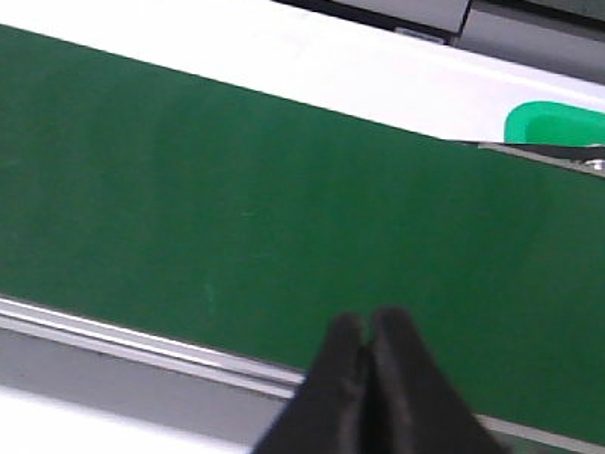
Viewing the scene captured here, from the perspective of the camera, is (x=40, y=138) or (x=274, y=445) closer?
(x=274, y=445)

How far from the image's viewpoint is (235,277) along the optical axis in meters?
0.305

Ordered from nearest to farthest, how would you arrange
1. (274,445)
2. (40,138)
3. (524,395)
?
(274,445), (524,395), (40,138)

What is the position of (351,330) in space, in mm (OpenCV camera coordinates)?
(7, 14, 104)

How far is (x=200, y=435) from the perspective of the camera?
13.06 inches

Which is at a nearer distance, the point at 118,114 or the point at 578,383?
the point at 578,383

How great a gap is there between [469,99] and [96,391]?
0.306 meters

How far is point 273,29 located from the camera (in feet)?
1.713

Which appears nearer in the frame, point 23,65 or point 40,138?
point 40,138

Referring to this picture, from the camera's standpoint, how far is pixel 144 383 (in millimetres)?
343

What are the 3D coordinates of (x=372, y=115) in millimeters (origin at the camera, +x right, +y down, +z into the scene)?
(46, -72, 479)

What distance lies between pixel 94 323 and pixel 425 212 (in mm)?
149

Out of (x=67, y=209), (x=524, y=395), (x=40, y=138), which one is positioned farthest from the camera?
(x=40, y=138)

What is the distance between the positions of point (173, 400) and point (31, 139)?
13.0cm

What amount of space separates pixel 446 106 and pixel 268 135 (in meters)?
0.182

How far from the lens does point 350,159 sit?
35.5 centimetres

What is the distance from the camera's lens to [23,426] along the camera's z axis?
0.325m

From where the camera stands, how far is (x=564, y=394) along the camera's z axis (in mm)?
287

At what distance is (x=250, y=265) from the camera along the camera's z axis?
12.18 inches

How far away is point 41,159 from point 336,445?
283 mm

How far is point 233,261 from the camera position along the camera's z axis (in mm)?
309

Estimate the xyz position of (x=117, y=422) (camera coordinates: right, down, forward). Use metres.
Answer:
(-0.077, 0.081, 0.330)

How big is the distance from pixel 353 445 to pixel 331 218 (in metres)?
0.254
